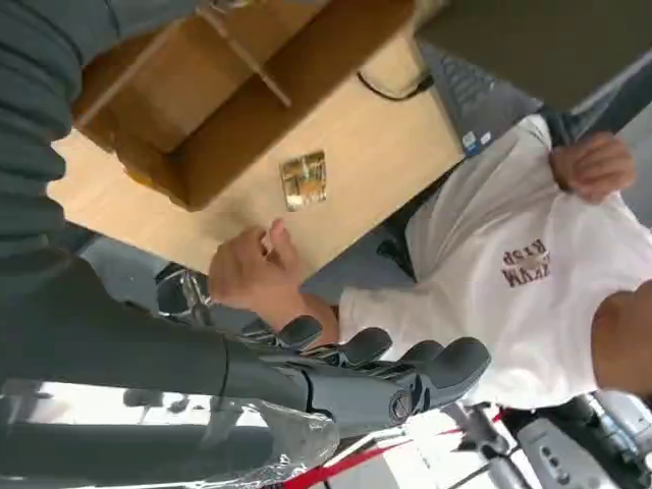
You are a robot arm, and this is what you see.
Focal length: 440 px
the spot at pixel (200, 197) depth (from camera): 30.9 cm.
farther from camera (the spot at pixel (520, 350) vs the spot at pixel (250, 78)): The spot at pixel (520, 350).
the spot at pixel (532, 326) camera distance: 65.4 cm.
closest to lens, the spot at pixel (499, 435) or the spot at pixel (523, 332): The spot at pixel (523, 332).
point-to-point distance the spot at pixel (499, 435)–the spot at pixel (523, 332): 154.5 cm.
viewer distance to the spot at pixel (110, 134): 28.6 cm.
